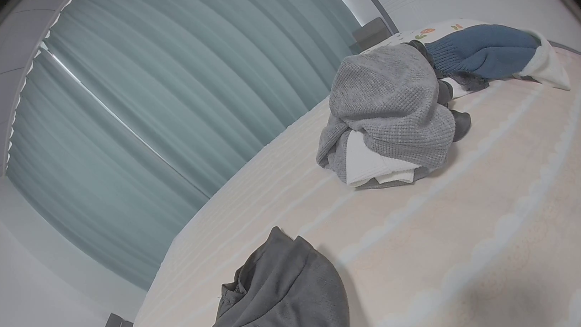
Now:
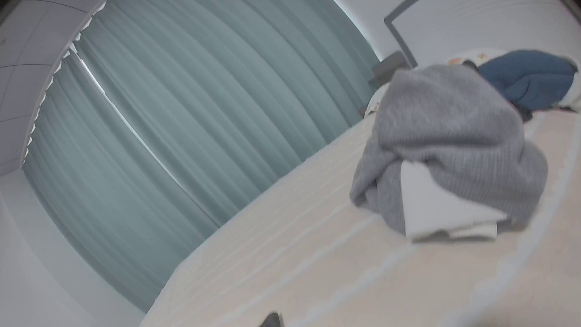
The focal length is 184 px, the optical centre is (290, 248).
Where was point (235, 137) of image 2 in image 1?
[219, 109]
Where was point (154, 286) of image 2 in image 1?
[152, 264]
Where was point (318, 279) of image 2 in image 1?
[290, 222]
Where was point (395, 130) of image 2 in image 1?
[342, 107]
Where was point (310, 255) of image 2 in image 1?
[286, 208]
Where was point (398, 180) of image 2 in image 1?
[346, 145]
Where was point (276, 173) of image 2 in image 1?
[262, 143]
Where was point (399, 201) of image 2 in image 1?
[345, 161]
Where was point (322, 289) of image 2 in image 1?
[293, 228]
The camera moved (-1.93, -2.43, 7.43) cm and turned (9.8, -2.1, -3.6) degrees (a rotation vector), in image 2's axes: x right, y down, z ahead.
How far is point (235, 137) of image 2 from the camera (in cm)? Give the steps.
Same point in image 1: (219, 109)
Lens distortion: too large to triangulate
Depth by eye ≈ 108.8 cm
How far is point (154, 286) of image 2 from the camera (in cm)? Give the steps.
Same point in image 1: (152, 264)
Lens distortion: too large to triangulate
Depth by eye ≈ 168.0 cm
